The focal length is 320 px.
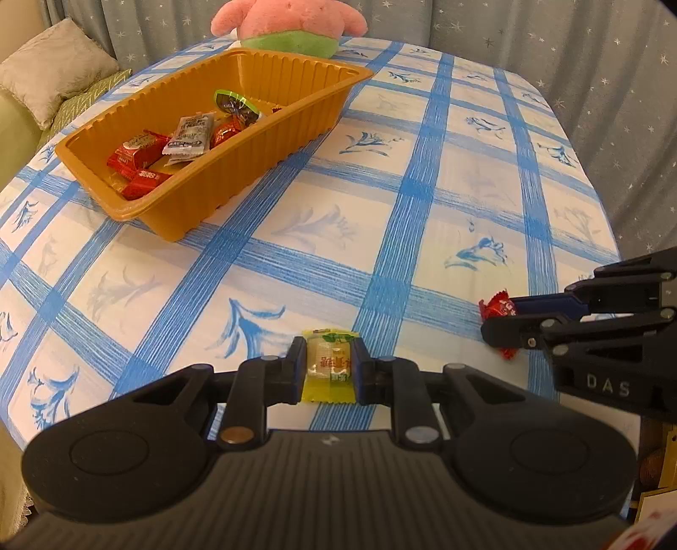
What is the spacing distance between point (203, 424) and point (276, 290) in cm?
12.6

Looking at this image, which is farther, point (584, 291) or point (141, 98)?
point (141, 98)

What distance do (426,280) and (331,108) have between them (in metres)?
0.189

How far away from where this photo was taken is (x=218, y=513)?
38 millimetres

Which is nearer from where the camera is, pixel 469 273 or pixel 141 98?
pixel 469 273

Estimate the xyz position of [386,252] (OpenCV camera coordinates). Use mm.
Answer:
(39, -11, 217)

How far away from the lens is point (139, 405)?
0.205 feet

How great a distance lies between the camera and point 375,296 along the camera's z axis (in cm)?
19.5

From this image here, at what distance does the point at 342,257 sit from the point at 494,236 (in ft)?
0.411

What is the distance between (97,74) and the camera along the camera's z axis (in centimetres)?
77.6

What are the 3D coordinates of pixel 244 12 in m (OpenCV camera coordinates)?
(-0.128, -0.382, 0.344)

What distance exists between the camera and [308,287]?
19.9cm

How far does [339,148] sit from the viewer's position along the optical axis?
0.293 metres

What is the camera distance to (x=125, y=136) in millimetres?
270

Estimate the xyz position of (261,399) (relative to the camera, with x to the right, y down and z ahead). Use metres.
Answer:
(-0.018, 0.034, 0.075)

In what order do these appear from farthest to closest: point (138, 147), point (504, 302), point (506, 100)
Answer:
point (506, 100) > point (138, 147) > point (504, 302)

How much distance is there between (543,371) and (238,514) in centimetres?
19.7

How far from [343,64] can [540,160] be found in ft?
0.831

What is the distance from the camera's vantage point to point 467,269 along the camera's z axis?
0.684 feet

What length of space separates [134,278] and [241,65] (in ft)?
1.021

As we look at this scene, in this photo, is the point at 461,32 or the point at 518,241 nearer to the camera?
the point at 518,241

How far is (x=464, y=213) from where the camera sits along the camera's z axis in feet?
0.795

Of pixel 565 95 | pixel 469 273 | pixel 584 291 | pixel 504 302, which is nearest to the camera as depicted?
pixel 584 291
